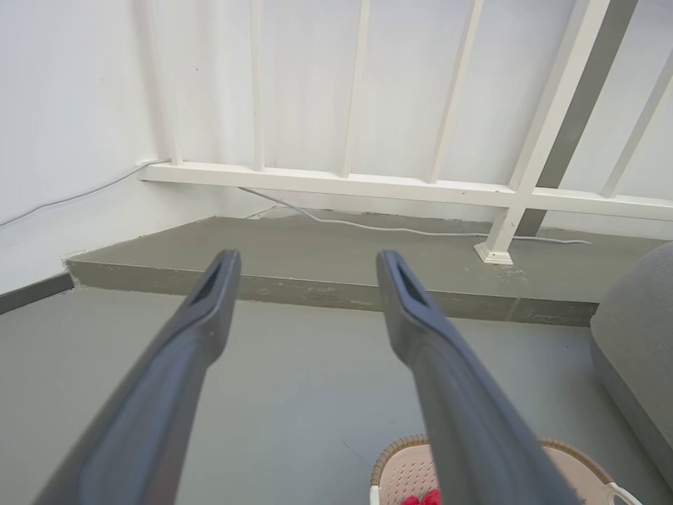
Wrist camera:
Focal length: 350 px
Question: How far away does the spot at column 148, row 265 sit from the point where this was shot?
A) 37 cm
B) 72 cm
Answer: B

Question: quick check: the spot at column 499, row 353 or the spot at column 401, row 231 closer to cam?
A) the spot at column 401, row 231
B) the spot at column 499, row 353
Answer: B

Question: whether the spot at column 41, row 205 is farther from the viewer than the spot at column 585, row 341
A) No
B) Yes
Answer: A

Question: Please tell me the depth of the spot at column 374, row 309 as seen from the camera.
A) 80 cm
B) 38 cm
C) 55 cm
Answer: A

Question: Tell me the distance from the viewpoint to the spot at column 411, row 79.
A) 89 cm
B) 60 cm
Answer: A

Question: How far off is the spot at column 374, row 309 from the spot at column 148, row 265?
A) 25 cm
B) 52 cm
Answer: B

